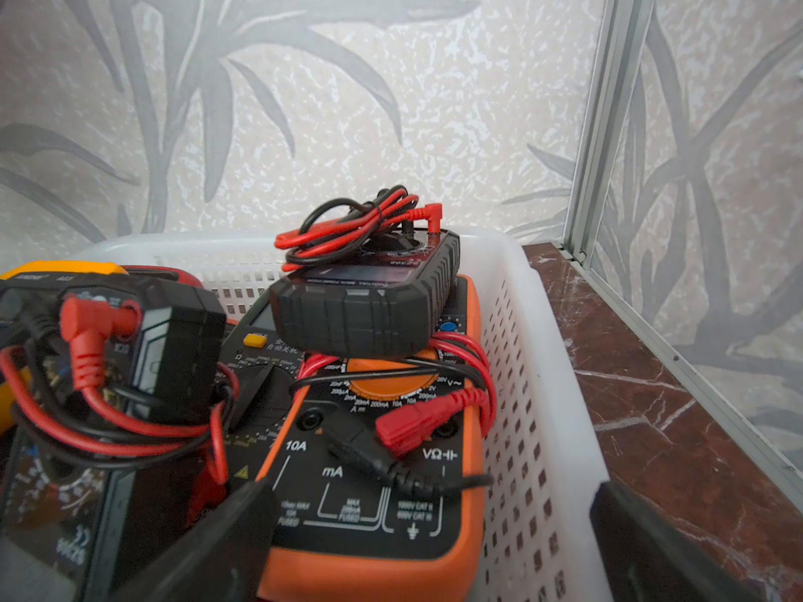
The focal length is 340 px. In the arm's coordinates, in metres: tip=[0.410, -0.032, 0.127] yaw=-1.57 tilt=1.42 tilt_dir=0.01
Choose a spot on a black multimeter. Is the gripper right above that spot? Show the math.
Black multimeter: pixel (359, 306)
Where the gripper would land: (433, 502)
Error right in the picture ≈ -0.023 m
Error up in the picture ≈ 0.046 m
Picture right, in the arm's axes = (cos(yaw), sin(yaw)) = (cos(-1.57), sin(-1.57)) = (0.001, -1.000)
Picture up, in the arm's axes = (-sin(yaw), cos(yaw)) = (1.000, 0.001)
Move = error right * picture right + error up * picture up = -0.023 * (0.001, -1.000) + 0.046 * (1.000, 0.001) = (0.046, 0.023) m
Target = tip + move = (0.410, -0.032) + (0.046, 0.023) = (0.456, -0.009) m
Distance to move = sqrt(0.046^2 + 0.023^2) = 0.051 m
Lined up (within 0.02 m)? 0.051 >= 0.02, so no
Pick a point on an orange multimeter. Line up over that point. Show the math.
Orange multimeter: pixel (363, 542)
Where the gripper would land: (433, 502)
Error right in the picture ≈ -0.019 m
Error up in the picture ≈ -0.008 m
Picture right, in the arm's axes = (cos(yaw), sin(yaw)) = (cos(-1.57), sin(-1.57)) = (0.001, -1.000)
Picture up, in the arm's axes = (-sin(yaw), cos(yaw)) = (1.000, 0.001)
Move = error right * picture right + error up * picture up = -0.019 * (0.001, -1.000) + (-0.008) * (1.000, 0.001) = (-0.008, 0.019) m
Target = tip + move = (0.410, -0.032) + (-0.008, 0.019) = (0.402, -0.013) m
Distance to move = sqrt((-0.008)^2 + 0.019^2) = 0.021 m
Lined up before the move (within 0.02 m)? 0.021 >= 0.02, so no
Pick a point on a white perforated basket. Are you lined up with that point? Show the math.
White perforated basket: pixel (543, 458)
Where the gripper would land: (433, 502)
Error right in the picture ≈ 0.041 m
Error up in the picture ≈ 0.027 m
Picture right, in the arm's axes = (cos(yaw), sin(yaw)) = (cos(-1.57), sin(-1.57)) = (0.001, -1.000)
Picture up, in the arm's axes = (-sin(yaw), cos(yaw)) = (1.000, 0.001)
Move = error right * picture right + error up * picture up = 0.041 * (0.001, -1.000) + 0.027 * (1.000, 0.001) = (0.027, -0.041) m
Target = tip + move = (0.410, -0.032) + (0.027, -0.041) = (0.437, -0.073) m
Distance to move = sqrt(0.027^2 + (-0.041)^2) = 0.049 m
Lined up (within 0.02 m)? 0.049 >= 0.02, so no
